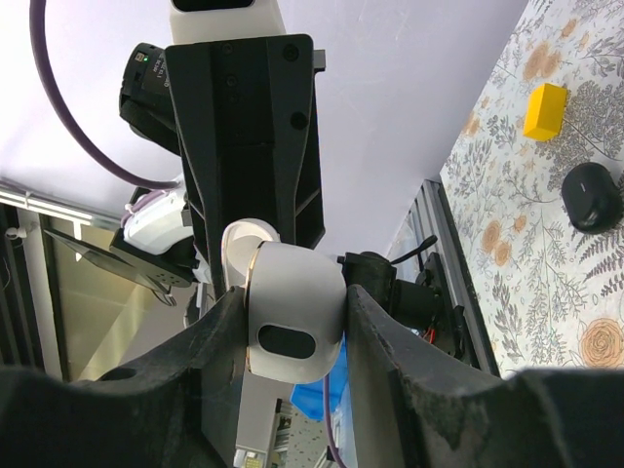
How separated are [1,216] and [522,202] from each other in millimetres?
3266

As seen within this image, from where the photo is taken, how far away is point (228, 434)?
3.81 inches

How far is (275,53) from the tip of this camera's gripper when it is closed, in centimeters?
11.5

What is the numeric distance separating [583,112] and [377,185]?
1.490 feet

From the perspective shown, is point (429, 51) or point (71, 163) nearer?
point (429, 51)

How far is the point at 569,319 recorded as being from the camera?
34.5cm

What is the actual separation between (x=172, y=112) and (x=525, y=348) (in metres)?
0.363

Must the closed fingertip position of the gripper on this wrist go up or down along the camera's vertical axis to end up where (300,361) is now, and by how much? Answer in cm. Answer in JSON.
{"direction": "down", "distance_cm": 2.0}

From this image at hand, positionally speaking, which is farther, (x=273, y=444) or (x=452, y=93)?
(x=273, y=444)

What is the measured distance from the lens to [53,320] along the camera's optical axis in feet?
11.471

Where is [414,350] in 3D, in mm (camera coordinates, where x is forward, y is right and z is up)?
(85, 20, -23)

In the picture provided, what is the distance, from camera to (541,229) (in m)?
0.417

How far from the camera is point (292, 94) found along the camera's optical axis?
0.195 metres

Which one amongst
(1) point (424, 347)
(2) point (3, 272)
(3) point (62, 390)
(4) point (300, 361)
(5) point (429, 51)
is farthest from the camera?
(2) point (3, 272)

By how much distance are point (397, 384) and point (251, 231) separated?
0.103 m

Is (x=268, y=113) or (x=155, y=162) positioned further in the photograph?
(x=155, y=162)

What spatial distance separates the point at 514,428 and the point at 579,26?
54.0 cm

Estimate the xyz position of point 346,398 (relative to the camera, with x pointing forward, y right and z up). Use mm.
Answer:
(924, 75, -361)

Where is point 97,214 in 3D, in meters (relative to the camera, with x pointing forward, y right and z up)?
(0.930, -0.484, 0.045)

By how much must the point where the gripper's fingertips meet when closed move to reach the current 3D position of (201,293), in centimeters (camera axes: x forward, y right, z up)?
(72.2, -22.6, -10.5)

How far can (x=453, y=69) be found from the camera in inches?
27.46

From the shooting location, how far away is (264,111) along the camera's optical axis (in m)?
0.201

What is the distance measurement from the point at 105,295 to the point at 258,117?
3803 mm

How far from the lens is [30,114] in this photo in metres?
0.814

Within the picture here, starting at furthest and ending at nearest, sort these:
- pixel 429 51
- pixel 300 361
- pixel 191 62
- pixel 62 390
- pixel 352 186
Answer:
pixel 352 186, pixel 429 51, pixel 191 62, pixel 300 361, pixel 62 390

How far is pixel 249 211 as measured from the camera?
195 millimetres

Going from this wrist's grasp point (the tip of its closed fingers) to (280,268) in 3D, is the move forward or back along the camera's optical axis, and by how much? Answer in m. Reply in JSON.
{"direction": "back", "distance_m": 0.019}
